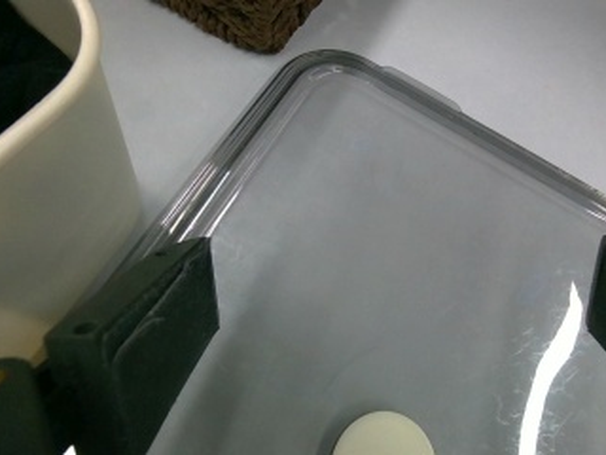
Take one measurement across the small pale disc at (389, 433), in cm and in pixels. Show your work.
Actual size: about 2.7 cm
Edges: (343, 433), (425, 433)
Size in pixels = 425 - 343 = 82 px
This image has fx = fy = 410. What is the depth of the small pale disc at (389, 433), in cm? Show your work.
Depth = focal length * actual size / size in pixels = 410 * 2.7 / 82 = 13.5 cm
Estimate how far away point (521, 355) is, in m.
0.16
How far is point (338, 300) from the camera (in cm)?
14.8
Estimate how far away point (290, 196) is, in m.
0.16
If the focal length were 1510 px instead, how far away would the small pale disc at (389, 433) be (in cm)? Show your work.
Depth = focal length * actual size / size in pixels = 1510 * 2.7 / 82 = 49.7 cm
